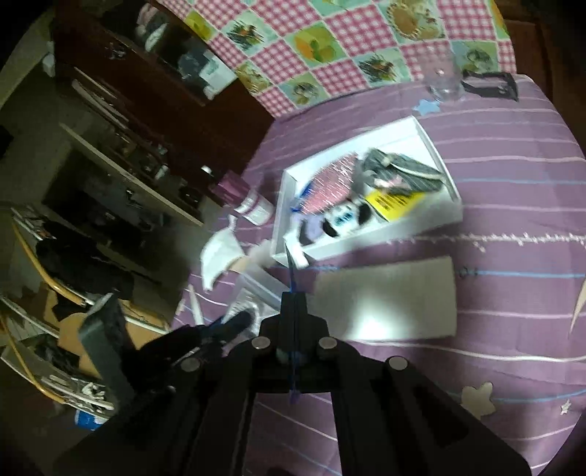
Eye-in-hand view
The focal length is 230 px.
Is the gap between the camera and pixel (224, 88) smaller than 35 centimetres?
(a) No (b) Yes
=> (a) No
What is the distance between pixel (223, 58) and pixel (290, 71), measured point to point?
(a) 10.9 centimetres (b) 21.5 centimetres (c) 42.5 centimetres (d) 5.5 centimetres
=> (b) 21.5 centimetres
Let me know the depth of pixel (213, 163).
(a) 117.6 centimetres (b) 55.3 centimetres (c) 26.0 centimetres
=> (a) 117.6 centimetres
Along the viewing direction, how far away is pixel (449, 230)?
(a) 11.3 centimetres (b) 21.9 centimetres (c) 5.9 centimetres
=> (b) 21.9 centimetres
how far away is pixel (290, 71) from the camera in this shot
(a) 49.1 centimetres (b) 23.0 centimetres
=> (a) 49.1 centimetres
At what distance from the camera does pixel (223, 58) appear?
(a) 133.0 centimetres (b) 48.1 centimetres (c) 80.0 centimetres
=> (b) 48.1 centimetres
